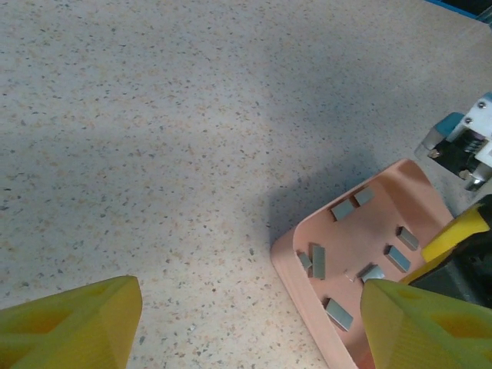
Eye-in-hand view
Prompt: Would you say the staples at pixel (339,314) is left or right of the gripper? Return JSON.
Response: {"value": "right"}

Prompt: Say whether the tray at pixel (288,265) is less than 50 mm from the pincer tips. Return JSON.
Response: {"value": false}

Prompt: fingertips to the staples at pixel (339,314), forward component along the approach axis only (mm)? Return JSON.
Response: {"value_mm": 101}

